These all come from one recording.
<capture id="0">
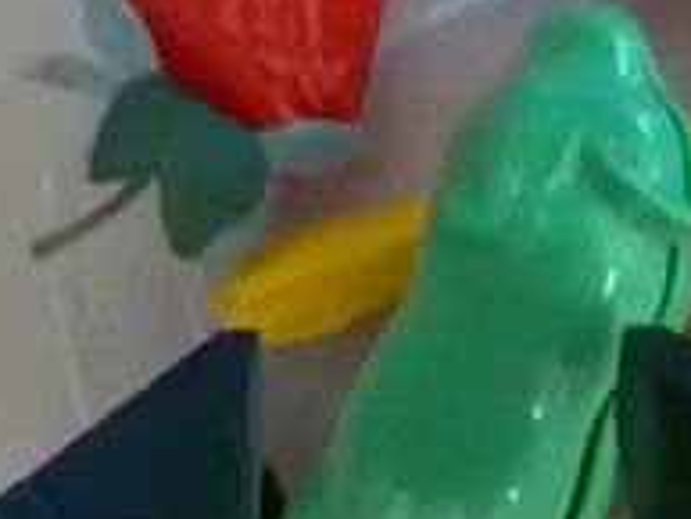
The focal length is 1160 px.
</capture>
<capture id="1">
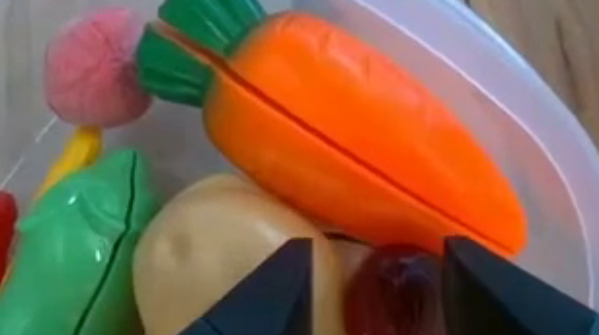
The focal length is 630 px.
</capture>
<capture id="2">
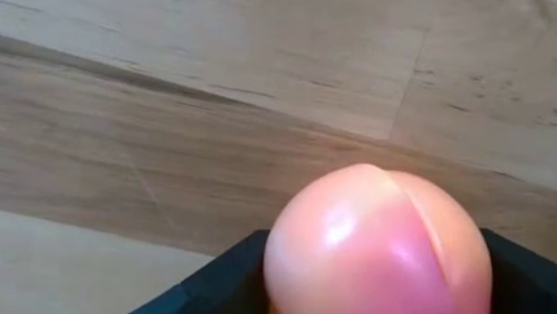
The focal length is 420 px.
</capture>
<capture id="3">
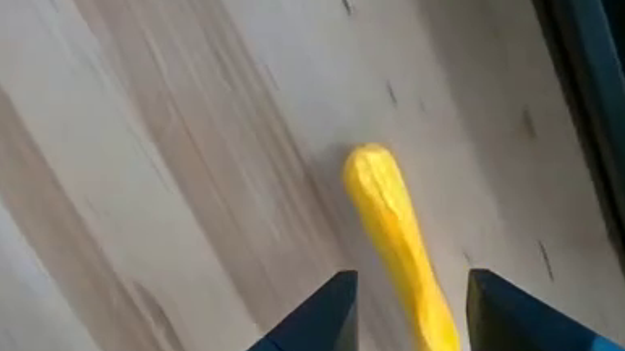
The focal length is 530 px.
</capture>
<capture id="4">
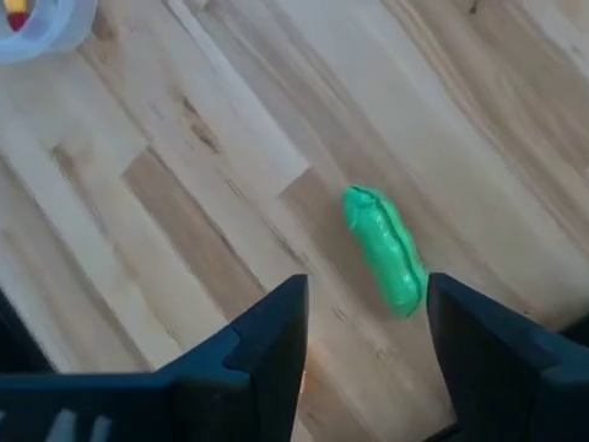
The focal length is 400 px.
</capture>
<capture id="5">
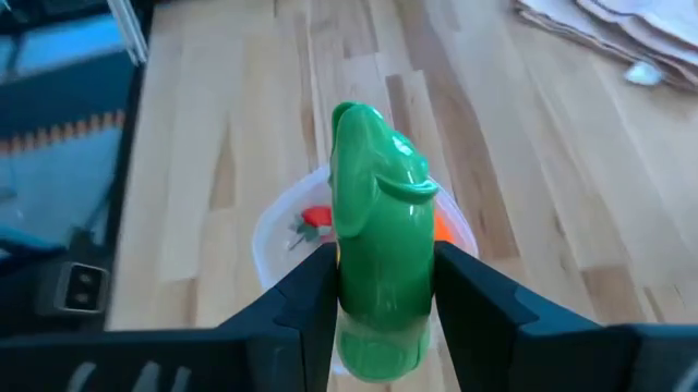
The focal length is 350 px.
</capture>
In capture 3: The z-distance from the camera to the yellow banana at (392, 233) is 130 mm.
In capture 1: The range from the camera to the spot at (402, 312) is 109 mm.
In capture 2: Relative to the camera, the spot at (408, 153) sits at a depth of 108 mm.
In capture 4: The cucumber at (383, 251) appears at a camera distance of 246 mm.
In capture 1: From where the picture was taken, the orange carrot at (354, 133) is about 111 mm away.
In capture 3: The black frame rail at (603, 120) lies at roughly 109 mm from the camera.
